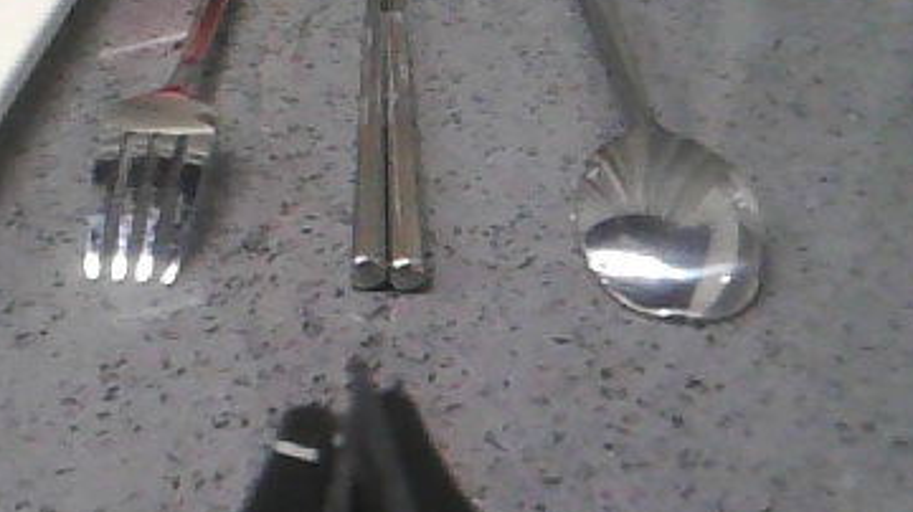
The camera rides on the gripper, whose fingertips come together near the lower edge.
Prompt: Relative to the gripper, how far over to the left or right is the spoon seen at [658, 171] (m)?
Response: right 0.065

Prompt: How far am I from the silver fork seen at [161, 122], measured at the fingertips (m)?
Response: 0.154

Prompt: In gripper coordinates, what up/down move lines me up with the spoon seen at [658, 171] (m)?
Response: down 0.025

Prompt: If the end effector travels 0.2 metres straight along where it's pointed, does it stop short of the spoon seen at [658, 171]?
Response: Nope

